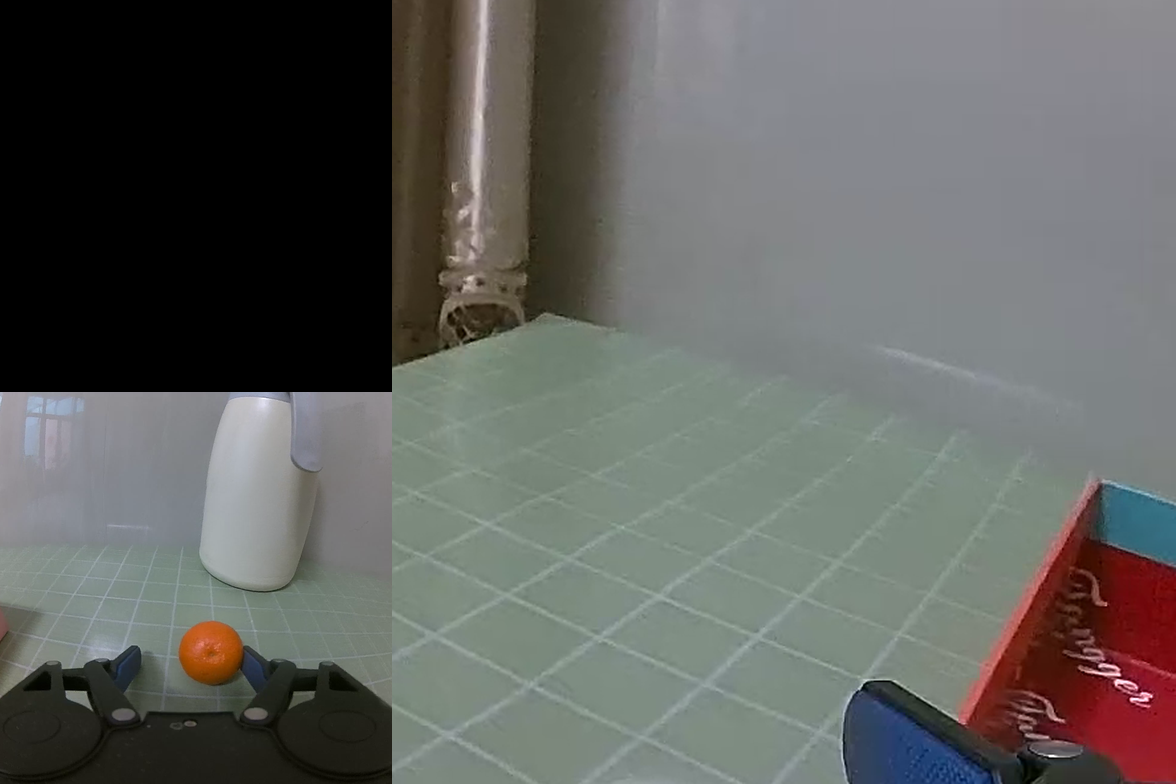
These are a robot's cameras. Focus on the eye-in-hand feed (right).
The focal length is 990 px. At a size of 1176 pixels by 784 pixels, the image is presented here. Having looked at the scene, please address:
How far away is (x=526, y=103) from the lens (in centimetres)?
60.1

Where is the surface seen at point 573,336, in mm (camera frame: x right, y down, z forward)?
(-124, -33, 574)

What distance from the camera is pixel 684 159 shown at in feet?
2.010

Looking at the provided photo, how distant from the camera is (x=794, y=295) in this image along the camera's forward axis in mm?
599

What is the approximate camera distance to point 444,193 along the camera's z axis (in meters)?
0.617

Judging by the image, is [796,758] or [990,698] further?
[796,758]

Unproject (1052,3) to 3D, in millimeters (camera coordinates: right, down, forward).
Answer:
(155, -207, 495)

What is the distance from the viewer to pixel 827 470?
433 mm

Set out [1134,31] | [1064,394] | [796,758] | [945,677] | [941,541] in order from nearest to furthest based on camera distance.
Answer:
[796,758] < [945,677] < [941,541] < [1134,31] < [1064,394]

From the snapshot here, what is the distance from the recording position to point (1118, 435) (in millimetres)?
524

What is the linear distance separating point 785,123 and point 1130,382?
0.812 ft

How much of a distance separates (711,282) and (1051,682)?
1.277 ft

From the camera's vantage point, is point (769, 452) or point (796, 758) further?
point (769, 452)

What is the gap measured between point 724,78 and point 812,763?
45.4cm

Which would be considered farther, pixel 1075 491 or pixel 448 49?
pixel 448 49

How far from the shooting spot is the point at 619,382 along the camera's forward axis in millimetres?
505

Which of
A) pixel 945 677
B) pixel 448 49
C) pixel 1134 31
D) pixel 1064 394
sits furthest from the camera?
pixel 448 49

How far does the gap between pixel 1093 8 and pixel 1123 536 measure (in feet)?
1.020

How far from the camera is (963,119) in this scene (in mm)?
532

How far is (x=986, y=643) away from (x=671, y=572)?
10.8 centimetres

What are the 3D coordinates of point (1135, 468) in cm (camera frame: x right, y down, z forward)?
(19.6, 3.8, 52.1)

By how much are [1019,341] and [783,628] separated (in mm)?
293

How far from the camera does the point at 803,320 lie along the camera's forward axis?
1.967ft
